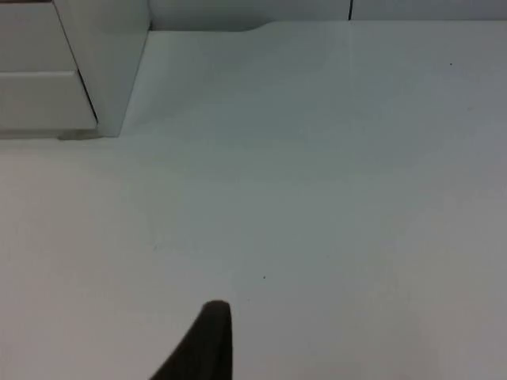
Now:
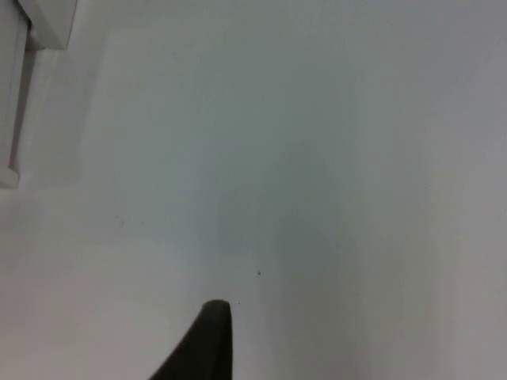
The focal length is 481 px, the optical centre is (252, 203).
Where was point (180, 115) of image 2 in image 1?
[201, 173]
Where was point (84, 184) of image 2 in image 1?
[127, 221]
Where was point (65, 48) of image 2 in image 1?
[117, 136]
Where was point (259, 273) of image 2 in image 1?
[265, 277]
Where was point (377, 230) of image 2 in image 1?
[358, 243]
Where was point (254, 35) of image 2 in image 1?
[256, 122]
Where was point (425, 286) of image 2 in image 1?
[400, 281]
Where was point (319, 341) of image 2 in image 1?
[316, 324]
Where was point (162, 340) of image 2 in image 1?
[186, 327]
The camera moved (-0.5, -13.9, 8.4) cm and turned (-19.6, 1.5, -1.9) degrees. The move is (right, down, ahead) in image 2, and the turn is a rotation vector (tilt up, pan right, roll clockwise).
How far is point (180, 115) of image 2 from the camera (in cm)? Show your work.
In image 1: (201, 173)
Lens distortion: small
Corrected for the turn = (201, 173) rotated by (19.6, -1.5, 1.9) degrees = (187, -5)
Parallax in y = -5 − 115 = -120 px
Pixels from centre = -5 − 203 = -208 px
Depth = (focal length × move down − pixels from centre × move ahead) ÷ parallax = (481 × (-13.9) − (-208) × 8.4) ÷ (-120) = (-6685.9 − (-1747.2)) ÷ (-120) = -4938.7 ÷ (-120) = 41.2 cm
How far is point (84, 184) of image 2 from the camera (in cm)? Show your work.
In image 1: (127, 221)
Lens distortion: small
Corrected for the turn = (127, 221) rotated by (19.6, -1.5, 1.9) degrees = (109, 46)
Parallax in y = 46 − 184 = -138 px
Pixels from centre = 46 − 203 = -157 px
Depth = (focal length × move down − pixels from centre × move ahead) ÷ parallax = (481 × (-13.9) − (-157) × 8.4) ÷ (-138) = (-6685.9 − (-1318.8)) ÷ (-138) = -5367.1 ÷ (-138) = 38.9 cm
